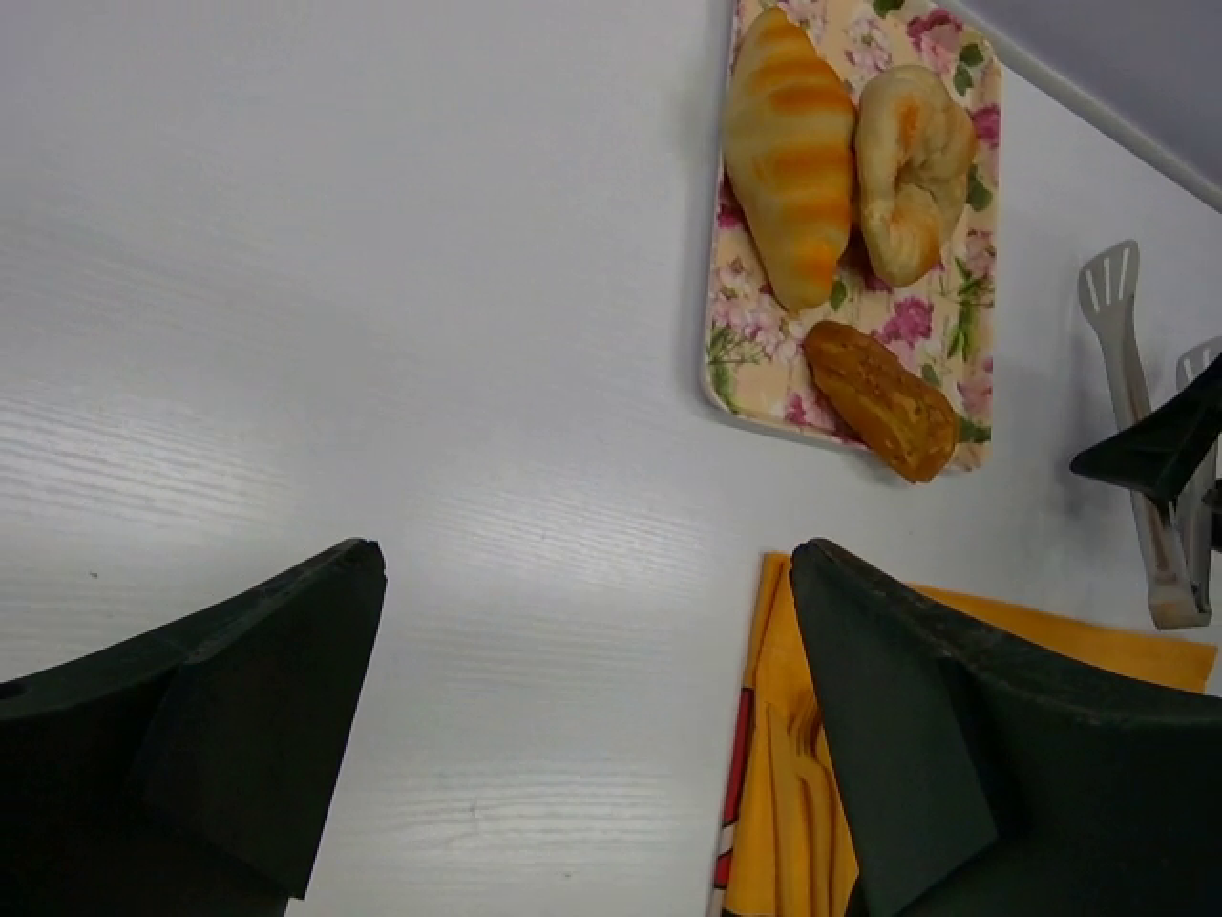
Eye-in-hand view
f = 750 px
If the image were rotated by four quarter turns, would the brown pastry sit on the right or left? right
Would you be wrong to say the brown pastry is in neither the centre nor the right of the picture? yes
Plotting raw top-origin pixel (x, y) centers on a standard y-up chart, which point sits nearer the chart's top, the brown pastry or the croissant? the brown pastry
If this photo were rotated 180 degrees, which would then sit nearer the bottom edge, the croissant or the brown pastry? the croissant
